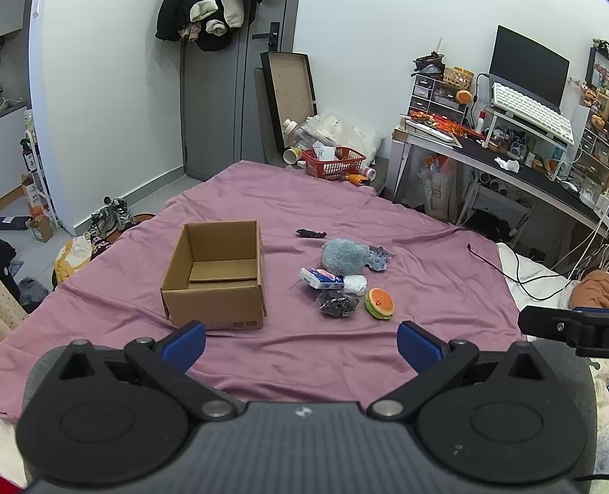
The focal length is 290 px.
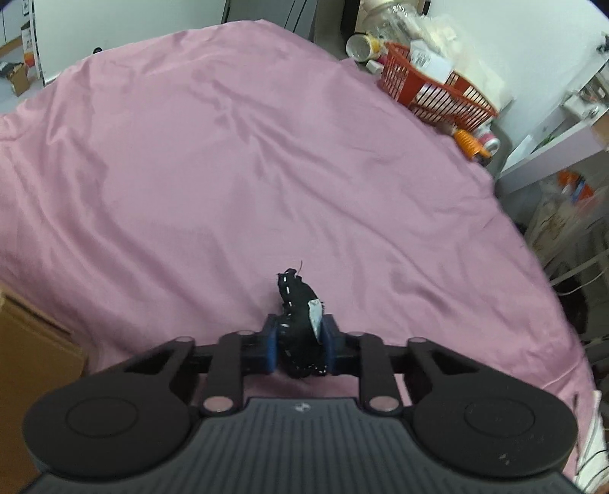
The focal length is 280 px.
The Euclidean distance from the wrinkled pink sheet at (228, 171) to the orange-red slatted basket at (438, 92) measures 33 cm.
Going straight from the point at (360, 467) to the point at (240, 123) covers 25 cm.
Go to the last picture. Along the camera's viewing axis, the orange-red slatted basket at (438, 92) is 32 cm out.
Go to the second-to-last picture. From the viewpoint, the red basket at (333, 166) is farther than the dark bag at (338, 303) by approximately 46 cm.
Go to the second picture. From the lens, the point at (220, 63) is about 26 cm away.
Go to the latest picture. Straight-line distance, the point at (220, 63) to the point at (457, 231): 31 cm.
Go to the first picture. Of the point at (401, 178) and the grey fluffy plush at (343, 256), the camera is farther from the point at (401, 178).
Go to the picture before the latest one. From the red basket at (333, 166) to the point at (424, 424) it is 95 cm.
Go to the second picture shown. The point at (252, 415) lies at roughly 6 cm from the camera.
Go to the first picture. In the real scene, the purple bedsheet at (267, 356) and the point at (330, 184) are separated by 62 cm, point to point.
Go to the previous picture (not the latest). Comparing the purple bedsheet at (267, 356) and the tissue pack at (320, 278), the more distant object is the tissue pack.
